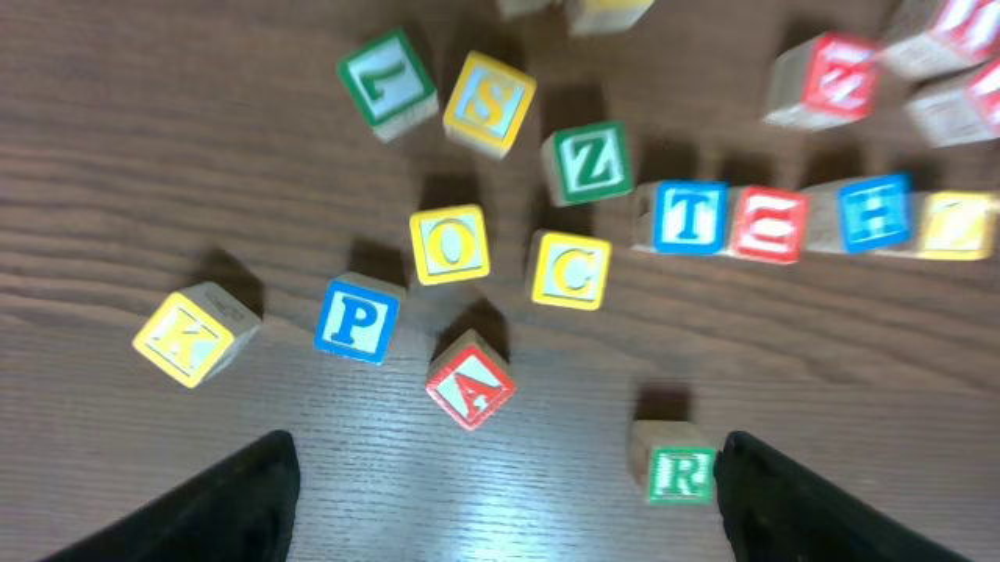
Q: What width must the gripper clear to close on the yellow-faced cube located at 494,91, in millimeters? Roughly is fine.
A: 30 mm
Q: Please give distance of the block located at 199,328 from the yellow-faced cube located at 494,91. Report lengths in millimeters. Roughly is fine.
A: 154 mm
